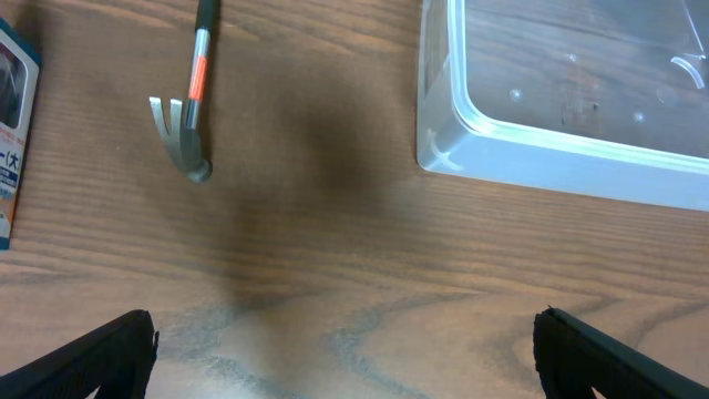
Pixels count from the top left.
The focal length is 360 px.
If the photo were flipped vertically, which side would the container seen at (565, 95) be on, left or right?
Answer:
right
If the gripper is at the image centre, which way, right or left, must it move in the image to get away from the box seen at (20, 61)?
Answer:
right
